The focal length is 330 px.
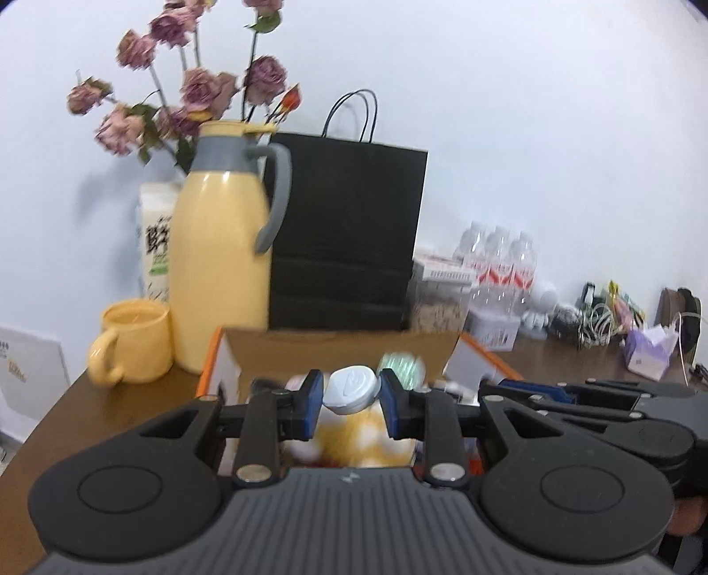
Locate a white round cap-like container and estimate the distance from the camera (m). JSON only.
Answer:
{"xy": [352, 389], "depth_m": 0.138}

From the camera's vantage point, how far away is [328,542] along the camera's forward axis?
0.041 m

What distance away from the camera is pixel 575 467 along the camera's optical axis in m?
0.052

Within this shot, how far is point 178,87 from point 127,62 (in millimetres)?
189

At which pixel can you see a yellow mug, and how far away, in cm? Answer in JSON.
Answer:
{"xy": [133, 340], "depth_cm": 32.4}

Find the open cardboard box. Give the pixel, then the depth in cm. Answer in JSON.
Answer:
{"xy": [340, 349], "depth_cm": 41.6}

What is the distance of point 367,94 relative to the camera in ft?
1.798

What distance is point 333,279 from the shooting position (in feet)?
1.754

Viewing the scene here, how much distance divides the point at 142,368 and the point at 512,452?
40.6 cm

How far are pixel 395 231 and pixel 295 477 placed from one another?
48.7cm

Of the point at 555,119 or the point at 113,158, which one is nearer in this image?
the point at 113,158

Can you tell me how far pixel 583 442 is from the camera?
0.197 ft

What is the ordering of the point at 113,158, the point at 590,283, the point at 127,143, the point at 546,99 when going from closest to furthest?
1. the point at 127,143
2. the point at 113,158
3. the point at 546,99
4. the point at 590,283

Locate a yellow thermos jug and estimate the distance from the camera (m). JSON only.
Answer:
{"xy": [218, 264], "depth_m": 0.357}

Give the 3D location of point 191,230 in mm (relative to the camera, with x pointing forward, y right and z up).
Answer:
(342, -183, 74)

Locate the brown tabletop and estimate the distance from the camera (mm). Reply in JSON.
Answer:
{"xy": [114, 406], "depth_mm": 287}

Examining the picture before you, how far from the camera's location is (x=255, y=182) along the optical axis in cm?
36.9

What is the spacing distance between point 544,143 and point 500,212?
21.5 cm

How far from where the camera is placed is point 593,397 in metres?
0.172

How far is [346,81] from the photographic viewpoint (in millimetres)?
535

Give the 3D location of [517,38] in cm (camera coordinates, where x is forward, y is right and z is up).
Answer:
(52.3, 39.0, 60.4)

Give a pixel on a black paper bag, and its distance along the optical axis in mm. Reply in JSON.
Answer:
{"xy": [348, 229], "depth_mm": 515}
